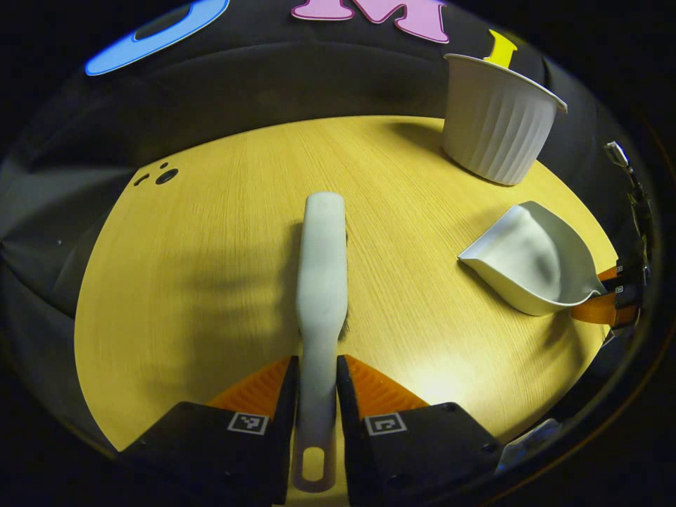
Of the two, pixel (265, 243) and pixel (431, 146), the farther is pixel (431, 146).
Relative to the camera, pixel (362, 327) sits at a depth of 167 millimetres.
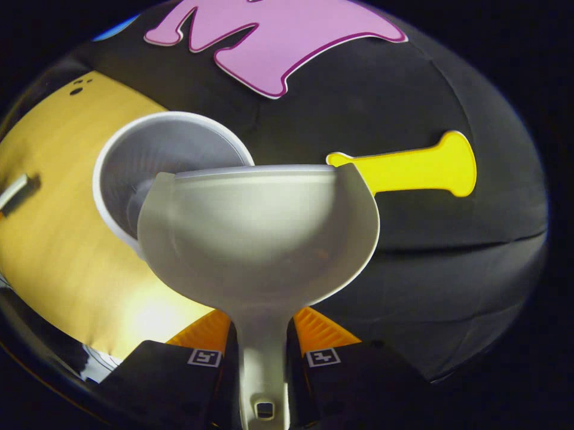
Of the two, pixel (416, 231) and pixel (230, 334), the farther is pixel (416, 231).
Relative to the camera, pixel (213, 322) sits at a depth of 94 millimetres.
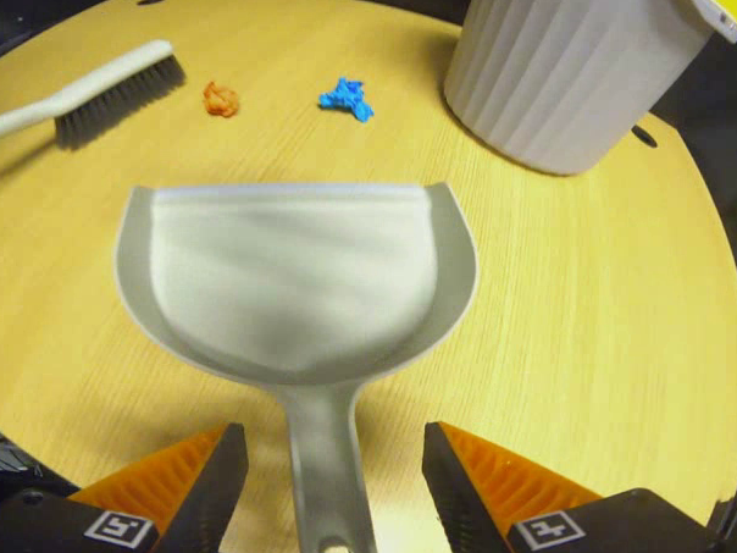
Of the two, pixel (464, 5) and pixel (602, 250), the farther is pixel (464, 5).
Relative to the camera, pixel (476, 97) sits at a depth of 303 millimetres.
